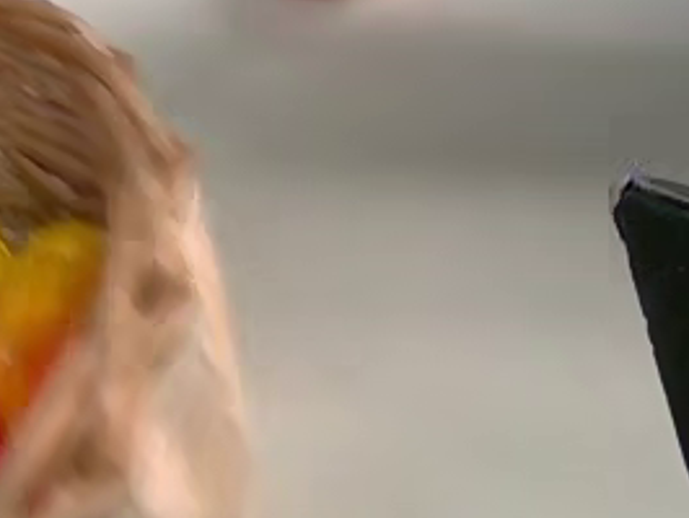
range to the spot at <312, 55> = 13.6 in
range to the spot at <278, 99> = 13.1 in
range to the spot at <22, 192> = 10.3 in
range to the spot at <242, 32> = 14.1 in
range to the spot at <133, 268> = 6.3 in
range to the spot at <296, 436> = 9.9 in
